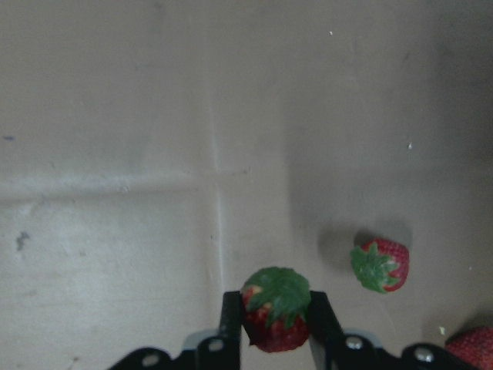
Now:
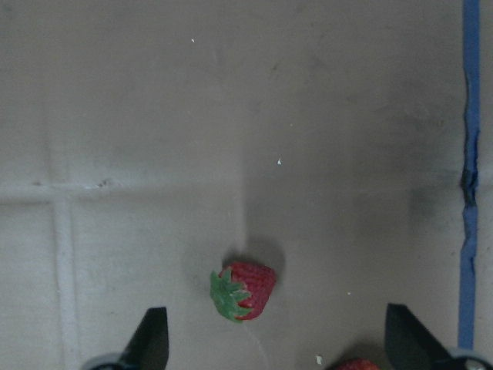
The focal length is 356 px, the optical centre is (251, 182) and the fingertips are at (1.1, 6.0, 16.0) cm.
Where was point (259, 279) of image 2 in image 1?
[402, 252]
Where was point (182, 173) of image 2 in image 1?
[320, 158]
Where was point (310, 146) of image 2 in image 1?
[438, 130]
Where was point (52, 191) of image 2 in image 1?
[201, 178]
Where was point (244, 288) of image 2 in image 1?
[393, 260]
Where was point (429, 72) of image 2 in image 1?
out of view
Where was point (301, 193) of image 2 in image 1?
[429, 174]
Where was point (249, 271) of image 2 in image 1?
[392, 246]
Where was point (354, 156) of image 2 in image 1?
[479, 139]
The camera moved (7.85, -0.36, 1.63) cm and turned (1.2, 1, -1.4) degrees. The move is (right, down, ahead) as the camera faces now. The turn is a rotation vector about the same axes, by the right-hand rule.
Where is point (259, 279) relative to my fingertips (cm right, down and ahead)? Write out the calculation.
Same point in image 1: (402, 252)
Lens distortion: small
With the camera's turn undone = (402, 252) rotated by (-1.2, -1, 1.4) degrees = (394, 263)
Disparity in x = 394 − 259 = 135 px
Pixels from centre = 394 − 251 = 143 px
Depth = (focal length × move right − pixels from centre × move ahead) / disparity = (356 × 7.85 − 143 × 1.63) / 135 = (2794.6 − 233.09) / 135 = 2561.51 / 135 = 19.0 cm
Right of the camera = (x − centre x) × depth / focal length = (259 − 251) × 19.0 / 356 = 0.4 cm
Down from the camera = (y − centre y) × depth / focal length = (279 − 182) × 19.0 / 356 = 5.2 cm
Offset = (right, down, depth) − fingertips = (0.4, 5.2, 19.0) − (1.1, 6.0, 16.0) = (-0.7, -0.8, 3.0) cm
Between the fingers? no
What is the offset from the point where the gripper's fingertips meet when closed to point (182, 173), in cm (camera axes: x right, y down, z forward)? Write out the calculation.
Same point in image 1: (320, 158)
Lens distortion: small
With the camera's turn undone = (320, 158) rotated by (-1.2, -1, 1.4) degrees = (314, 167)
Disparity in x = 314 − 182 = 132 px
Pixels from centre = 314 − 251 = 63 px
Depth = (focal length × move right − pixels from centre × move ahead) / disparity = (356 × 7.85 − 63 × 1.63) / 132 = (2794.6 − 102.69) / 132 = 2691.91 / 132 = 20.4 cm
Right of the camera = (x − centre x) × depth / focal length = (182 − 251) × 20.4 / 356 = -4.0 cm
Down from the camera = (y − centre y) × depth / focal length = (173 − 182) × 20.4 / 356 = -0.5 cm
Offset = (right, down, depth) − fingertips = (-4.0, -0.5, 20.4) − (1.1, 6.0, 16.0) = (-5.1, -6.5, 4.4) cm
Between the fingers? no
